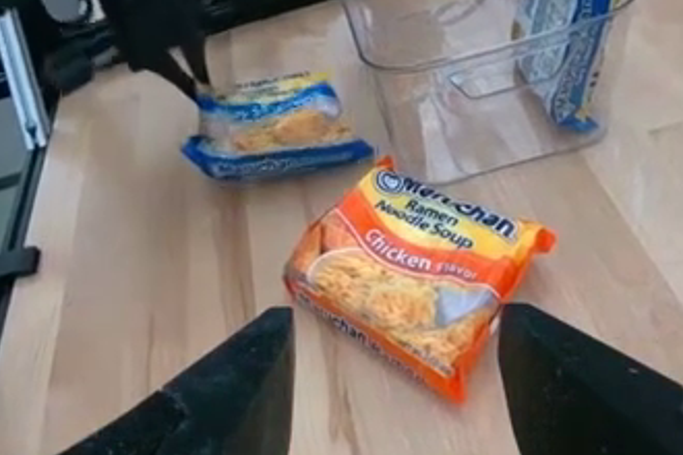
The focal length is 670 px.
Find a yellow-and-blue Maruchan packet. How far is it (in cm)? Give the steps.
Location: (274, 133)
Edge pixels: (182, 146), (340, 115)
Span in the image = sqrt((340 - 182)**2 + (146 - 115)**2) = 161 px
Physical span ~ 12.1 cm
Depth = focal length * physical span / span in the image = 670 * 12.1 / 161 = 50.4 cm
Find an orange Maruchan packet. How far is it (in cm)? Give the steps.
Location: (406, 263)
Edge pixels: (367, 345), (451, 199)
Span in the image = sqrt((451 - 367)**2 + (345 - 199)**2) = 168 px
Physical span ~ 10.1 cm
Depth = focal length * physical span / span in the image = 670 * 10.1 / 168 = 40.3 cm
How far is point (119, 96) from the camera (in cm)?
64.6
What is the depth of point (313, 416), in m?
0.365
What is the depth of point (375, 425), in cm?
35.3
